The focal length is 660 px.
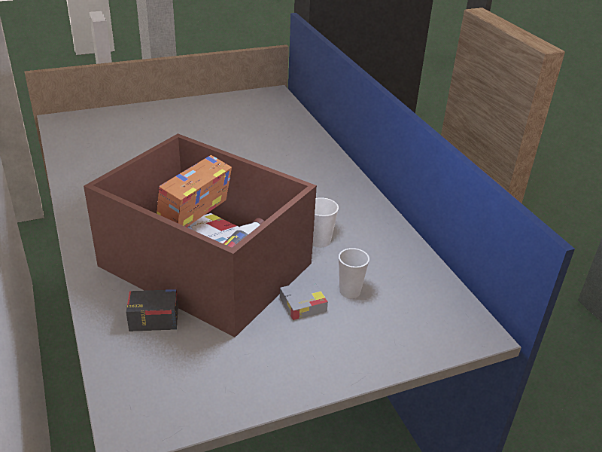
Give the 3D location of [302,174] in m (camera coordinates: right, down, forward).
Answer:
(0.005, -0.149, 1.906)

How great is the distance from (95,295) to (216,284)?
31.7 centimetres

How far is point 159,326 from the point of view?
53.70 inches

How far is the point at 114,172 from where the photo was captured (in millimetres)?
1451

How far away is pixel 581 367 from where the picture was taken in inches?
89.36

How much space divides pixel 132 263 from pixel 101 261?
11.1cm

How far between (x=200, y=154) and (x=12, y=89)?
1288 mm

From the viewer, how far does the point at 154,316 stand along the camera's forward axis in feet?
4.415

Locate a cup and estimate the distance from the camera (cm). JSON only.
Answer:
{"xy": [324, 221], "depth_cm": 156.9}

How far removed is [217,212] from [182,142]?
0.634 ft

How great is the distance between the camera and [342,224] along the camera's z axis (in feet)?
5.606

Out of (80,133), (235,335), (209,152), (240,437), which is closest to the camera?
(240,437)

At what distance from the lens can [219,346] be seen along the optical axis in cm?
134.2

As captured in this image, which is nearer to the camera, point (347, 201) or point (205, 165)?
point (205, 165)

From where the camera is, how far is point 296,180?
1458 millimetres

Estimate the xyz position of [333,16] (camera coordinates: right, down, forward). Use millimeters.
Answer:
(136, -869, 2739)

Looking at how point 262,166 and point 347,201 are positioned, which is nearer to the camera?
point 262,166

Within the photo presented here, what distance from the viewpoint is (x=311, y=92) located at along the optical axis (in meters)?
2.243

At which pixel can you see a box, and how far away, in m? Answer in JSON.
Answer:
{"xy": [303, 300], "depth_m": 1.421}
